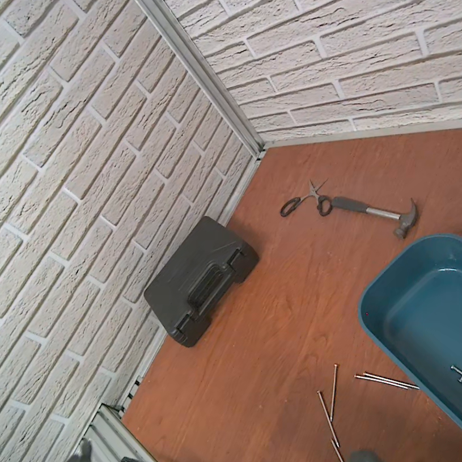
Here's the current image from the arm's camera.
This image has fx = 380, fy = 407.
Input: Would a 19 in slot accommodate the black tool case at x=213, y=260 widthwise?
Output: yes
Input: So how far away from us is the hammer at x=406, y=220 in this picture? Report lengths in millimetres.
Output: roughly 606 mm
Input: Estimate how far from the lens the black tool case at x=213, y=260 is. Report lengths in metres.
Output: roughly 0.805 m
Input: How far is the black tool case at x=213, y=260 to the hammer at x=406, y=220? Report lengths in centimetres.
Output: roughly 37.6 cm
